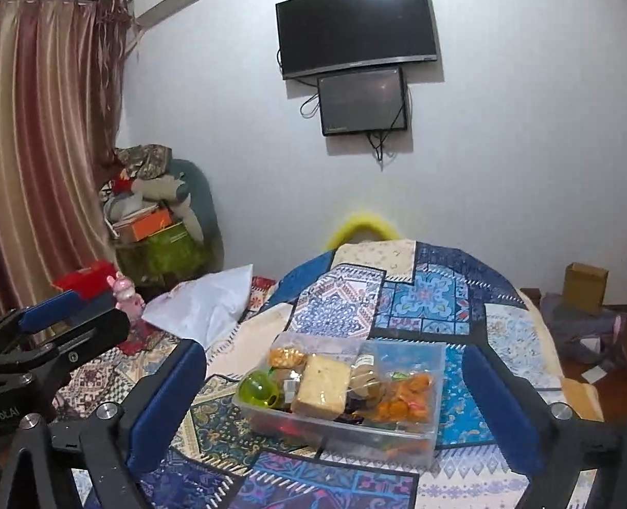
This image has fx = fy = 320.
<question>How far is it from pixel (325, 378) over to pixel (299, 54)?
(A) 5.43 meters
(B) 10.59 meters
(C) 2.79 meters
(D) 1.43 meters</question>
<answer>D</answer>
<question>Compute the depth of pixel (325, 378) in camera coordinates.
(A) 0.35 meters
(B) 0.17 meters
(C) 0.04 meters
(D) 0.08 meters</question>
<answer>A</answer>
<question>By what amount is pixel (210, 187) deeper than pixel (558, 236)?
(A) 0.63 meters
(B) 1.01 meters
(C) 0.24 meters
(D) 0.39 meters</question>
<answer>A</answer>
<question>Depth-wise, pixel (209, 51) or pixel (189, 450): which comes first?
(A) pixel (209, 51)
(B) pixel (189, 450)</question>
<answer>B</answer>
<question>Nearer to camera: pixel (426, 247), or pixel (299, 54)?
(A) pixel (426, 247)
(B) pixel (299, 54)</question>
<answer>A</answer>
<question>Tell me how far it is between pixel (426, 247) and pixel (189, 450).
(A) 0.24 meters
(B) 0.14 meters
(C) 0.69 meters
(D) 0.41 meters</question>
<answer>C</answer>
